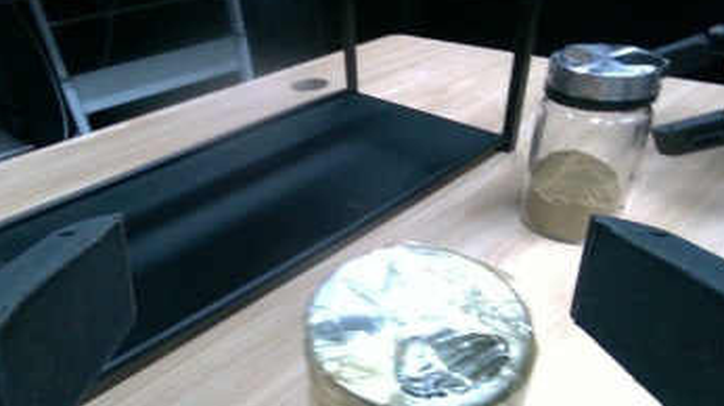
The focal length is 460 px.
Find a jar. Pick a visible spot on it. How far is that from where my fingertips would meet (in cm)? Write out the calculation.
Where the fingertips would meet: at (344, 236), depth: about 11.4 cm
Jar: at (603, 76), depth: about 19.0 cm
Ahead = object depth - fingertip depth = 19.0 - 11.4 = 7.6 cm
Right of the fingertips: about 11.6 cm
Down from the fingertips: about -6.2 cm
Distance = sqrt(ahead^2 + right^2 + down^2) = sqrt(7.6^2 + 11.6^2 + (-6.2)^2) = 15.2 cm
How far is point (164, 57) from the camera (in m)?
1.469
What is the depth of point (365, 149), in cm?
33.5
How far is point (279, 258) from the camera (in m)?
0.242
